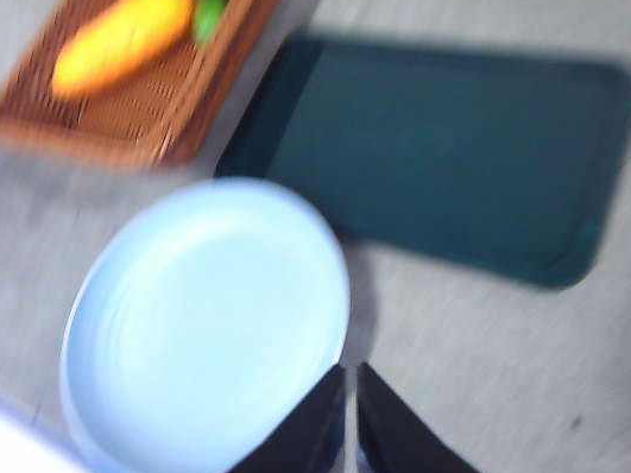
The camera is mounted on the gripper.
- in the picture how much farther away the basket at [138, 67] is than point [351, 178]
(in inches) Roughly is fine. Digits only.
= 5
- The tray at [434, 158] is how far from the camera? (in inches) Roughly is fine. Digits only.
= 14
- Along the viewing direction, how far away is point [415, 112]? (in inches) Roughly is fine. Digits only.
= 15
